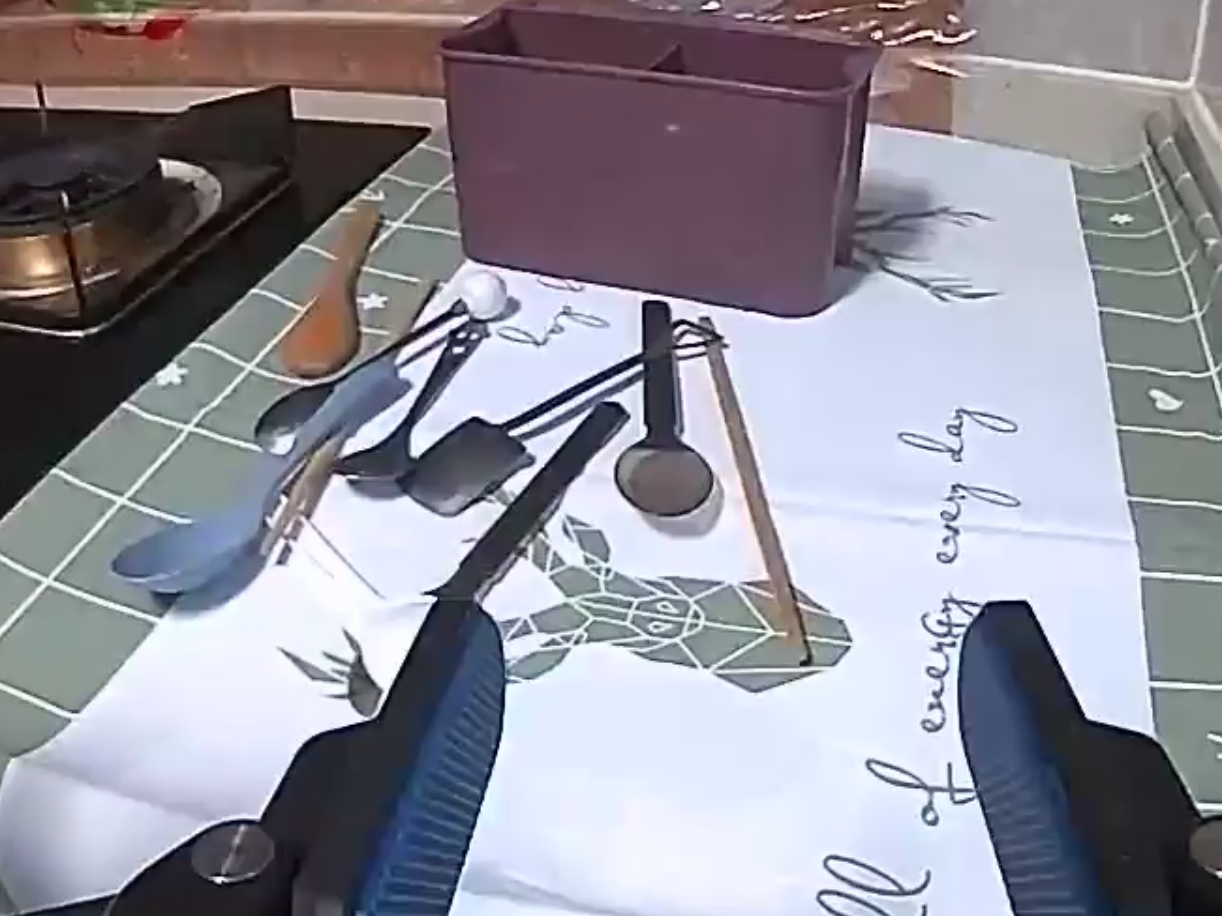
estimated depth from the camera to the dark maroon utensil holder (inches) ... 19.2
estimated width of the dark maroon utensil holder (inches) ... 7.3
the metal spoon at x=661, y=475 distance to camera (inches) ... 15.7
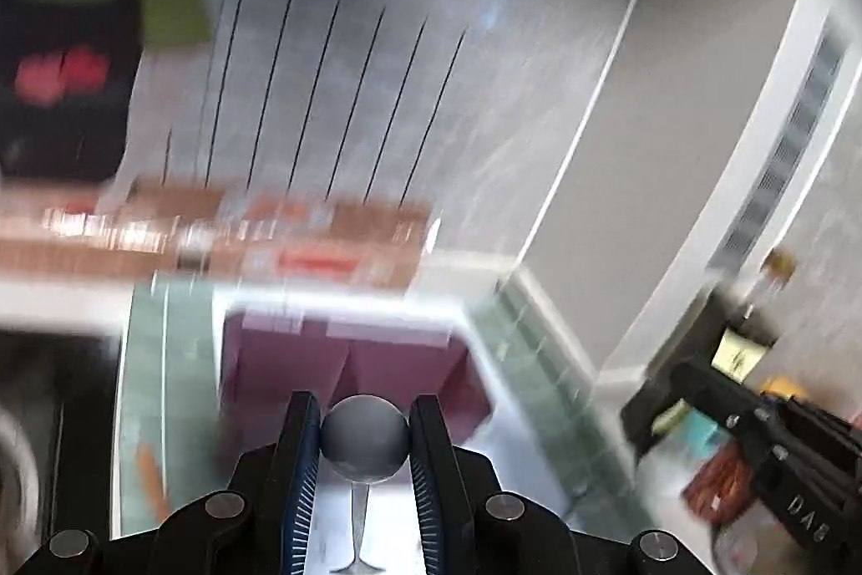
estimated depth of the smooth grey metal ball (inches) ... 4.5
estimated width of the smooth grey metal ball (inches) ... 0.8
